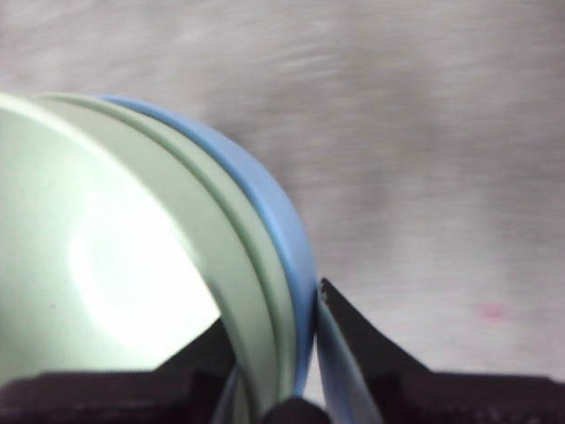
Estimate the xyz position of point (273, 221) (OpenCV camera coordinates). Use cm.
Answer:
(-0.2, 0.2, 10.6)

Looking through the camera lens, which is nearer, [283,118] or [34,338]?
[34,338]

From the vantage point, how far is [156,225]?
0.487ft

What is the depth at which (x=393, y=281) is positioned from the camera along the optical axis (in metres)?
0.208

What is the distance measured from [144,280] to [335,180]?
115 mm

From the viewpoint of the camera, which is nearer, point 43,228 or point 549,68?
point 43,228

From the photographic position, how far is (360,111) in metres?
0.224

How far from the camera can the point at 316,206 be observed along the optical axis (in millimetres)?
228

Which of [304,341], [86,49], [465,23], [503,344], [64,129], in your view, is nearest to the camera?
[64,129]

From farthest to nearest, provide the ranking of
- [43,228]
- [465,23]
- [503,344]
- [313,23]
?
1. [313,23]
2. [465,23]
3. [503,344]
4. [43,228]

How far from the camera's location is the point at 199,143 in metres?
0.110

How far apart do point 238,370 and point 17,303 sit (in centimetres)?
11.3

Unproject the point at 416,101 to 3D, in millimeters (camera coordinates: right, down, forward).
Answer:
(70, -57, 213)

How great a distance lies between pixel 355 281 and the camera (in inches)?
8.46

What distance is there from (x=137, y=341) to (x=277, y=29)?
0.632 ft

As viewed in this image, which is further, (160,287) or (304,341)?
(160,287)

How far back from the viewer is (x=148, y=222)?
0.150 m

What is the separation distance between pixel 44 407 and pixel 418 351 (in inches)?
7.12

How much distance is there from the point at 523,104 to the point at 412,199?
67mm

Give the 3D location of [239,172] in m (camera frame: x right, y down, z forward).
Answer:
(-0.011, -0.010, 0.108)

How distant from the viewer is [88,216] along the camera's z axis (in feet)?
0.498

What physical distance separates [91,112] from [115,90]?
22.9 cm

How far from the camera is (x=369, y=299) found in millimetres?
211
